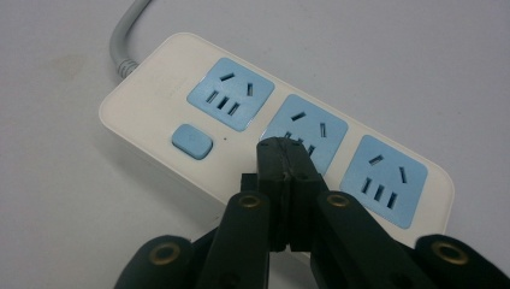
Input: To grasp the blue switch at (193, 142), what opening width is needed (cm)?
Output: 1.2
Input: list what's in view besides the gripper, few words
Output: power strip with grey cord, pale tabletop
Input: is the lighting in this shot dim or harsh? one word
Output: dim
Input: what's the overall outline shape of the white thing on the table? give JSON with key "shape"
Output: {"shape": "rounded rectangle"}
